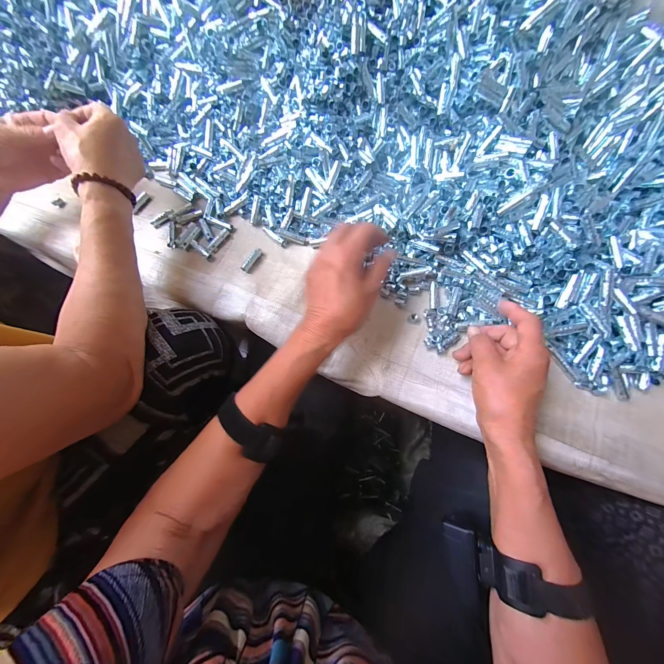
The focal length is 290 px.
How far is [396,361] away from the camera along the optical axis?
343mm

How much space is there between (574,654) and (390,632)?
0.721ft

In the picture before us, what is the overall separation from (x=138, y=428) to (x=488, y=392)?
380mm

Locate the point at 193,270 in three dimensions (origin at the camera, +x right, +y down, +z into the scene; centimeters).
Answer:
(-19.5, -8.6, 40.2)

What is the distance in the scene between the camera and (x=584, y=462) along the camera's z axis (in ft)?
0.980

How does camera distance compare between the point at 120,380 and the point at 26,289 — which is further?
the point at 26,289

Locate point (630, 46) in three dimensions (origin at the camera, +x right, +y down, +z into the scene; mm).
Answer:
(386, -369, 369)

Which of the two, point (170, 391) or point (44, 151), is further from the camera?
point (44, 151)

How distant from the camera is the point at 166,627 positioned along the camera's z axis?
192 mm

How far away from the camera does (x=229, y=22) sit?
0.397 metres

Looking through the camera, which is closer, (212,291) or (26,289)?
(212,291)

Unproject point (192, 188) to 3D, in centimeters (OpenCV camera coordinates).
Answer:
(-21.4, -22.1, 44.0)

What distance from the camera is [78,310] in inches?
10.94

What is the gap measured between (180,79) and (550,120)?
521 mm

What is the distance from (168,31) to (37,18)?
216mm

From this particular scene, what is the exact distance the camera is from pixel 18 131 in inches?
13.75

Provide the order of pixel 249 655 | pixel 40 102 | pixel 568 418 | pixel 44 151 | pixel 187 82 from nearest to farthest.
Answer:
pixel 249 655, pixel 568 418, pixel 44 151, pixel 187 82, pixel 40 102

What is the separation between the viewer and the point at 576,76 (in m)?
0.364

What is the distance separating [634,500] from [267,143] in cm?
63.6

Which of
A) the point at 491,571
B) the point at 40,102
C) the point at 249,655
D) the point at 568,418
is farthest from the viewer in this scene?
the point at 40,102

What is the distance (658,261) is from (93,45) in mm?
831

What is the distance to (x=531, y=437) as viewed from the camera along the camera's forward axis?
25.7cm

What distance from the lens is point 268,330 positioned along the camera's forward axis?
1.201 ft
